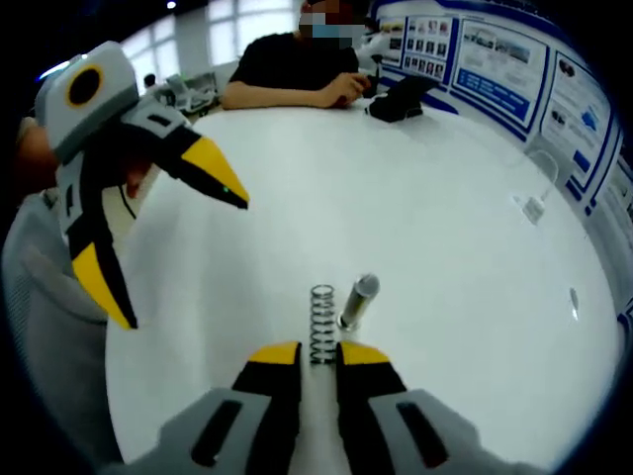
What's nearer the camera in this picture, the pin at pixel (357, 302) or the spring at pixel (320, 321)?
the pin
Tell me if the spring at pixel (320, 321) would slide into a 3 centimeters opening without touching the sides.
yes
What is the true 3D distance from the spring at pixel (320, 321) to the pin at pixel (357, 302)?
approx. 4.9 centimeters
